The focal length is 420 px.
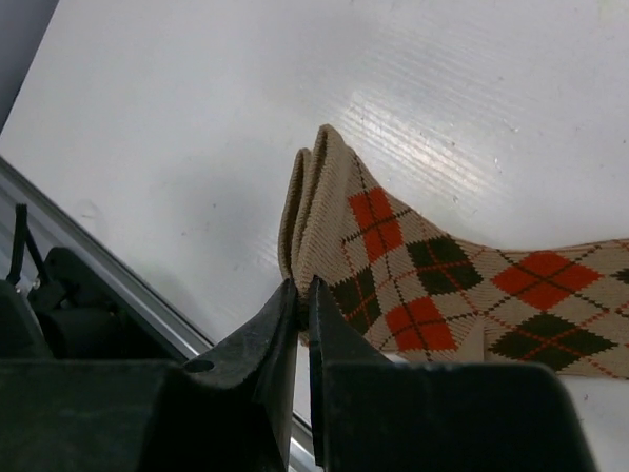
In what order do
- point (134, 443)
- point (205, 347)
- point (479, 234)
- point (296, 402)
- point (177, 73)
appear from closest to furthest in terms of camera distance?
point (134, 443), point (479, 234), point (296, 402), point (205, 347), point (177, 73)

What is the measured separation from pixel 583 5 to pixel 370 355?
27.2cm

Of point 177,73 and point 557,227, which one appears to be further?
point 177,73

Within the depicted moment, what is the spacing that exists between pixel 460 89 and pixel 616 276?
14.4 cm

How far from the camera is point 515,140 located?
25.3 centimetres

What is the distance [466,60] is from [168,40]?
0.249 metres

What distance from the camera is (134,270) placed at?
1.173 ft

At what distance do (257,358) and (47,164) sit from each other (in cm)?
41.9

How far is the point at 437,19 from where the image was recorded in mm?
274

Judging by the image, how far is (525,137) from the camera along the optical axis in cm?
25.1

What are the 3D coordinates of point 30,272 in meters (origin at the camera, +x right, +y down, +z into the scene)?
(-0.267, 0.034, 0.388)

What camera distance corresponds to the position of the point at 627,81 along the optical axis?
233 mm

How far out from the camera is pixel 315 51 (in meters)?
0.305

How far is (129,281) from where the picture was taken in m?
0.356

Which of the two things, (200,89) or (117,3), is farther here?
(117,3)

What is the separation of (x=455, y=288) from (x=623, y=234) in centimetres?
9.7

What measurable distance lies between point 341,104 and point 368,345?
23.7cm

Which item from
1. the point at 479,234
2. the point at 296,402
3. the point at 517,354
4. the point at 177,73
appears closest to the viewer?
the point at 517,354

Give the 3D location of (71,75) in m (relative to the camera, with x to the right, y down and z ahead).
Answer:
(-0.235, -0.155, 0.399)

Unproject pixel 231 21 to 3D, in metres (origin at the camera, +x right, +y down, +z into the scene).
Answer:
(-0.067, -0.173, 0.334)

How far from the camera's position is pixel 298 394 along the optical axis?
0.972 ft

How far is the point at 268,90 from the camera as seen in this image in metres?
0.318

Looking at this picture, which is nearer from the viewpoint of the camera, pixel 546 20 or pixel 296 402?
pixel 546 20
